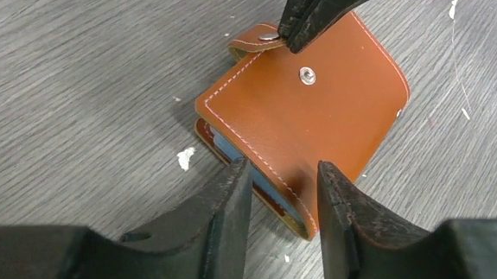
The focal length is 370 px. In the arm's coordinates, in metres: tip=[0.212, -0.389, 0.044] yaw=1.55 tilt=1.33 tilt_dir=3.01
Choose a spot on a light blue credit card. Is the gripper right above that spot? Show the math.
Light blue credit card: pixel (269, 187)
Spot straight below the gripper: (280, 170)
Offset right in the picture ≈ -0.003 m
Offset up in the picture ≈ -0.006 m
Picture right, in the arm's axes = (cos(yaw), sin(yaw)) = (cos(1.55), sin(1.55)) = (0.021, 1.000)
Picture up, in the arm's axes = (-sin(yaw), cos(yaw)) = (-1.000, 0.021)
Move = offset right × picture right + offset up × picture up = -0.003 × (0.021, 1.000) + (-0.006) × (-1.000, 0.021) = (0.006, -0.003) m
New position = tip + move = (0.212, -0.389) + (0.006, -0.003) = (0.218, -0.392) m
Length of the move = √(0.006² + (-0.003)²) = 0.007 m
Lined up (within 0.02 m)? 0.007 < 0.02, so yes
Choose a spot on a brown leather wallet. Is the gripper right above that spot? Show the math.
Brown leather wallet: pixel (312, 104)
Spot straight below the gripper: (280, 170)
Offset right in the picture ≈ 0.015 m
Offset up in the picture ≈ 0.033 m
Picture right, in the arm's axes = (cos(yaw), sin(yaw)) = (cos(1.55), sin(1.55)) = (0.021, 1.000)
Picture up, in the arm's axes = (-sin(yaw), cos(yaw)) = (-1.000, 0.021)
Move = offset right × picture right + offset up × picture up = 0.015 × (0.021, 1.000) + 0.033 × (-1.000, 0.021) = (-0.033, 0.016) m
New position = tip + move = (0.212, -0.389) + (-0.033, 0.016) = (0.179, -0.373) m
Length of the move = √((-0.033)² + 0.016²) = 0.037 m
Lined up (within 0.02 m)? 0.037 ≥ 0.02, so no
